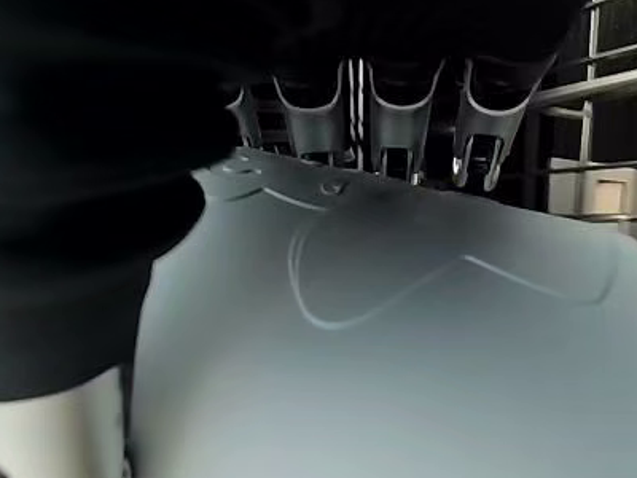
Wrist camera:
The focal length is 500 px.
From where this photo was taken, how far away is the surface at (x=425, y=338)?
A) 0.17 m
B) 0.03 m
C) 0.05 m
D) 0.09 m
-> D
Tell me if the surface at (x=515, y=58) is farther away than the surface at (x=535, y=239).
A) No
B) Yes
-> A
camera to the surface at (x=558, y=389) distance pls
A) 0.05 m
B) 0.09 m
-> B
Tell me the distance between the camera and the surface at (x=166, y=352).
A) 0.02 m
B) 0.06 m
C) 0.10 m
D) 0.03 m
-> C
